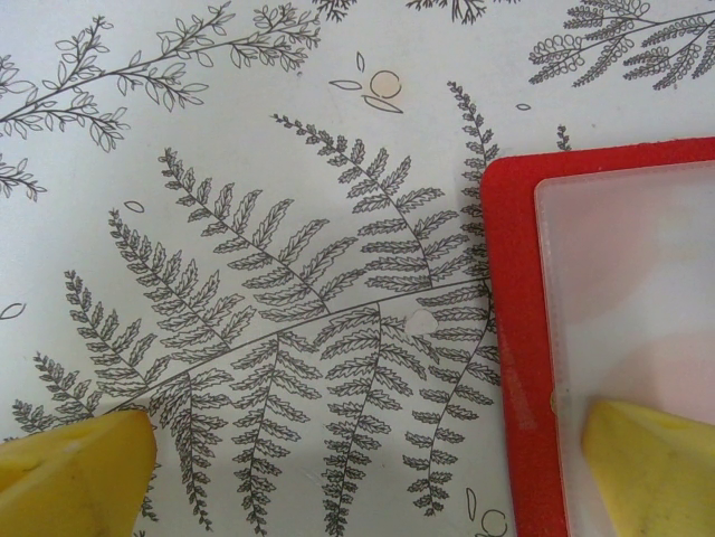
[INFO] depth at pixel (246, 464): 10.0 cm.
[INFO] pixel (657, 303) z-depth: 9.8 cm.
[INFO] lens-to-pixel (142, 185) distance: 10.6 cm.
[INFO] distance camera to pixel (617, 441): 8.3 cm.
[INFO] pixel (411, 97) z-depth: 10.5 cm.
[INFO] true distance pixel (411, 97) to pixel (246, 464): 9.5 cm.
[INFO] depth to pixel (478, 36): 10.6 cm.
